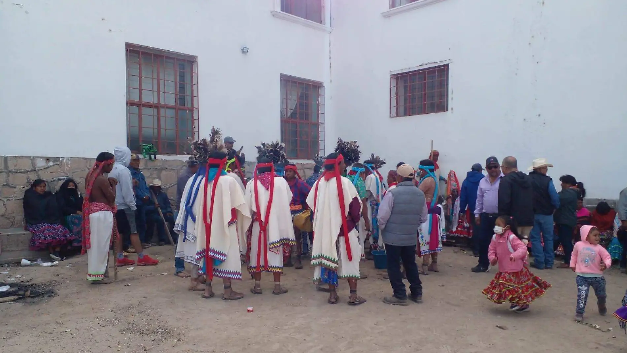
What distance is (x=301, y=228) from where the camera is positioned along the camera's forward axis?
22.3ft

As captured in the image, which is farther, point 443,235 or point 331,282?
point 443,235

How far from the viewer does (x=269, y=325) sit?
4.63 m

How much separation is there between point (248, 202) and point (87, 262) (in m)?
2.75

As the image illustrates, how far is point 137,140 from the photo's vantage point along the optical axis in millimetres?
8812

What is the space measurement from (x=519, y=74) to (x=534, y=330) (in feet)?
19.5

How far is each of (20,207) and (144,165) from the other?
2.09 metres

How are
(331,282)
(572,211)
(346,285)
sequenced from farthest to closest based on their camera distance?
(572,211), (346,285), (331,282)

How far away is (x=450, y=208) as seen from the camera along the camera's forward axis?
9.70 meters

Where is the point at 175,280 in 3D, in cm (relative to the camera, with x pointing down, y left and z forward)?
(147, 196, 648)

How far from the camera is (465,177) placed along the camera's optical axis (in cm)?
968

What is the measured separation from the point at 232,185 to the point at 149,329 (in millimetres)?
1827

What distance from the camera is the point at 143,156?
28.5ft

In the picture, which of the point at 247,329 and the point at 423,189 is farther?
the point at 423,189

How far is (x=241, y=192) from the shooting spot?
5527 millimetres

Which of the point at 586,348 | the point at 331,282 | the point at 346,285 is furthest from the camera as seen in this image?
the point at 346,285

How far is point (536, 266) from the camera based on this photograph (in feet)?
24.0

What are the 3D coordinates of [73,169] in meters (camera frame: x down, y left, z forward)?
(-0.12, 4.13, 7.82)

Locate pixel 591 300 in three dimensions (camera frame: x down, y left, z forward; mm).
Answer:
(1493, -3353, 5484)

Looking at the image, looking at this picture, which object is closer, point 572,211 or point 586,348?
point 586,348

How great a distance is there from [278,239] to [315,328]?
4.77 feet

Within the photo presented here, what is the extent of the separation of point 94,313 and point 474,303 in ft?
14.2

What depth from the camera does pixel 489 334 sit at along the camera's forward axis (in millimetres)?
4410
